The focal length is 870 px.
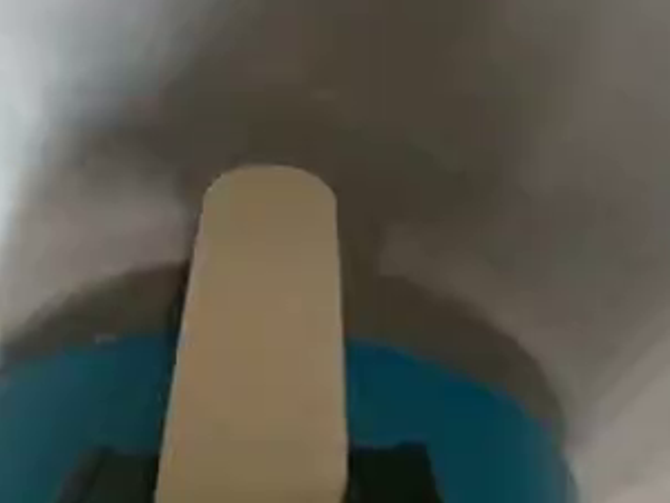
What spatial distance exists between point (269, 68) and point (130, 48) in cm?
3.4

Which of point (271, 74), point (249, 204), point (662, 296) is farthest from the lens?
point (662, 296)

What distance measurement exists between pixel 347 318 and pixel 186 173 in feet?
0.241

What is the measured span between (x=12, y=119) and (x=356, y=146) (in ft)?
0.295

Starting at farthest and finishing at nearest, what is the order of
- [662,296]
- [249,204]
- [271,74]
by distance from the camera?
[662,296] → [271,74] → [249,204]

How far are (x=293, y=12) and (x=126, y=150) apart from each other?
61 millimetres

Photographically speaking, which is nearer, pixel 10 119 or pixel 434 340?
pixel 10 119

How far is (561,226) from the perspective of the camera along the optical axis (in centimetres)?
24.9

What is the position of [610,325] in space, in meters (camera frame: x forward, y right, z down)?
(0.278, 0.087, 0.023)

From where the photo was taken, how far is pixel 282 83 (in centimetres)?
21.5

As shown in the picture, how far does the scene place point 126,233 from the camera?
0.248 metres

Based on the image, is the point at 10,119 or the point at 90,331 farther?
the point at 90,331

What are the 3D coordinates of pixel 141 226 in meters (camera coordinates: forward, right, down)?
(0.246, -0.055, -0.007)

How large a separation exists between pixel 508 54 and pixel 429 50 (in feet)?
0.063

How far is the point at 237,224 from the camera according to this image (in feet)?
0.595

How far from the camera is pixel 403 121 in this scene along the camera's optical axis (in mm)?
223

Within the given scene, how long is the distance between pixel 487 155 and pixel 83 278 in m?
0.125

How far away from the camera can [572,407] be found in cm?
30.7

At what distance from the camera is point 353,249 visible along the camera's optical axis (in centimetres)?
25.4

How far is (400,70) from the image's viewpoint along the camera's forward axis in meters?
0.213

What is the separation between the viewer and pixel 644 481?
1.115 ft

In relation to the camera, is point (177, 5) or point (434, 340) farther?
point (434, 340)

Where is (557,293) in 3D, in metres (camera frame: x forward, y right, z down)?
(0.268, 0.068, 0.013)
